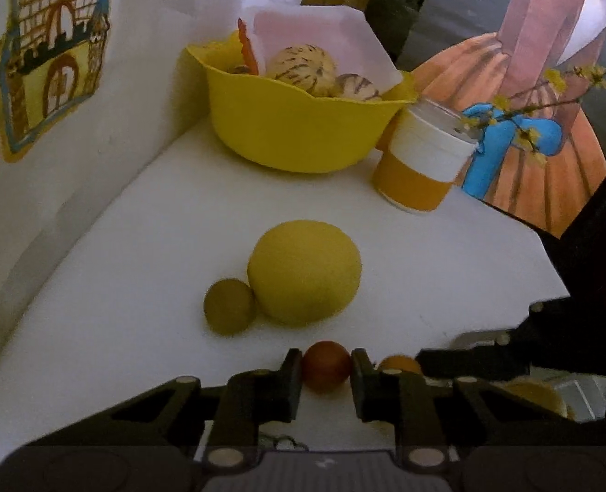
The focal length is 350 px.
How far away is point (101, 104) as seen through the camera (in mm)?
158

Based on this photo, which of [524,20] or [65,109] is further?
[524,20]

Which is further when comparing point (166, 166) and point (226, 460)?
point (166, 166)

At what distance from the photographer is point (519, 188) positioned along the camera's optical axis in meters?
0.651

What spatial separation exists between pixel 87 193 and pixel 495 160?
70.9cm

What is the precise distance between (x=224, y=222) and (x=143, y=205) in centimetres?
6.1

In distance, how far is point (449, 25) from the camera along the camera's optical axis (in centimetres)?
47.8

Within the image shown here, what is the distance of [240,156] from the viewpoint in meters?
0.311

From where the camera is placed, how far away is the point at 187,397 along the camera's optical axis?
0.087m

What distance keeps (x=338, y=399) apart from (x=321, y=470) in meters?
0.110

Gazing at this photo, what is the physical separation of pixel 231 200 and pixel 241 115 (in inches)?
2.64

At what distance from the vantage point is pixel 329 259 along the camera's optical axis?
165 mm

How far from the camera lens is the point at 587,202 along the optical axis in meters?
0.633

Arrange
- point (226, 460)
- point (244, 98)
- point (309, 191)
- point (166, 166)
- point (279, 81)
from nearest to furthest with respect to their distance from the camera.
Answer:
1. point (226, 460)
2. point (279, 81)
3. point (244, 98)
4. point (166, 166)
5. point (309, 191)

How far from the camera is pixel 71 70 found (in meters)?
0.116

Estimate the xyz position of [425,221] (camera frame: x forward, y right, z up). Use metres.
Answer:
(0.324, 0.120, 0.025)

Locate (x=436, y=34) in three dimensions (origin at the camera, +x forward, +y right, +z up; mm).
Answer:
(495, 229, 385)
